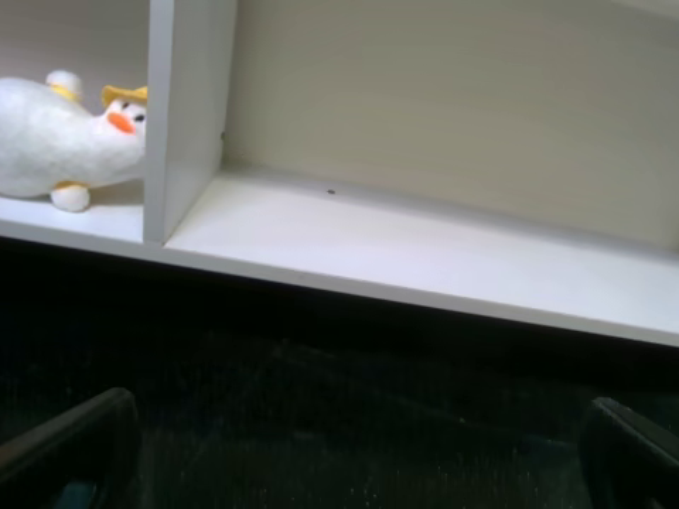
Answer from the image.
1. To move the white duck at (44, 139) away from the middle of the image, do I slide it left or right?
Left
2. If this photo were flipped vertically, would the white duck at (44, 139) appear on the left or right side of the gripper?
Left
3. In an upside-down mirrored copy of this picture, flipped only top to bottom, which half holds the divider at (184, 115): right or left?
Left
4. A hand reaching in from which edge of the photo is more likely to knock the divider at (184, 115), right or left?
Left
